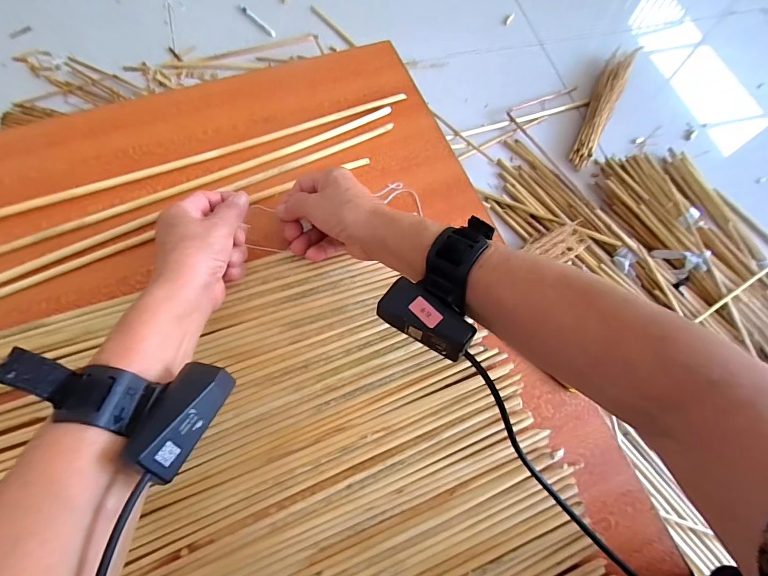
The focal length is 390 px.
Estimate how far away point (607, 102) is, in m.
0.780
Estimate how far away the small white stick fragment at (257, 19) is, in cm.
85.7
